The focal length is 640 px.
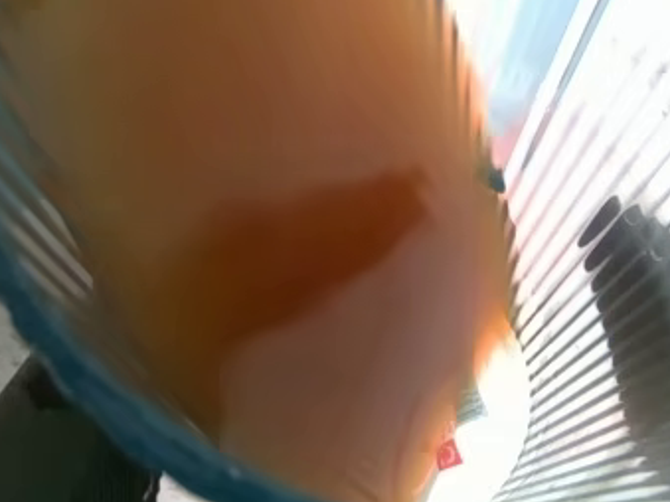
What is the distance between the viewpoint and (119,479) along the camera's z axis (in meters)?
0.08

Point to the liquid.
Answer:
[267, 240]

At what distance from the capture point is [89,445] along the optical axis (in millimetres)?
77

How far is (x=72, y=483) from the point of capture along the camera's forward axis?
73 mm

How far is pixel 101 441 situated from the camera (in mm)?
78
